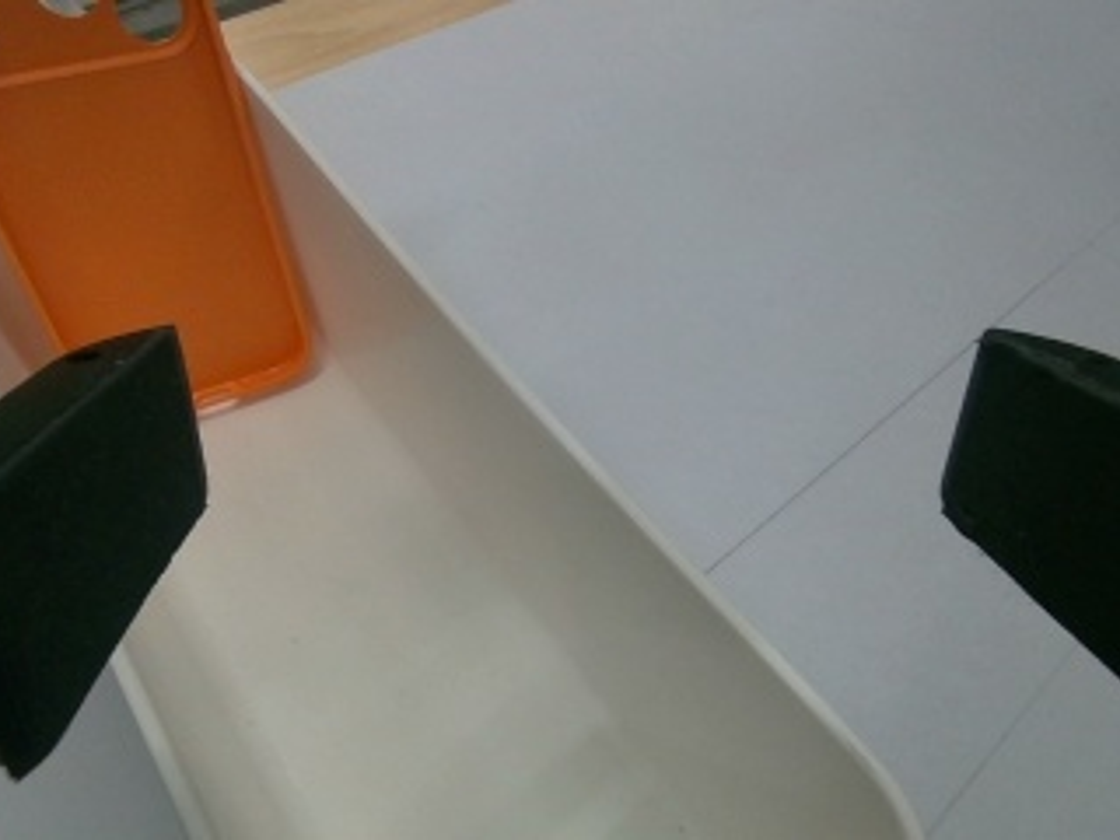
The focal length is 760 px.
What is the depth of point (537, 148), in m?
0.36
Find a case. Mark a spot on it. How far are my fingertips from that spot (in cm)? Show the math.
Where the fingertips would meet: pixel (558, 387), depth ≈ 10.8 cm
Case: pixel (113, 173), depth ≈ 21.8 cm
Forward = object depth - fingertip depth = 21.8 - 10.8 = 11.0 cm
Right of the fingertips ≈ -12.4 cm
Down from the fingertips ≈ -6.7 cm
Distance = √(forward² + right² + down²) = √(11.0² + (-12.4)² + (-6.7)²) = 17.9 cm
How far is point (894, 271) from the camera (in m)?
0.33
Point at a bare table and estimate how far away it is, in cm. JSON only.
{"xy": [761, 246], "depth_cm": 33.2}
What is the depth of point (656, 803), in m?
0.21
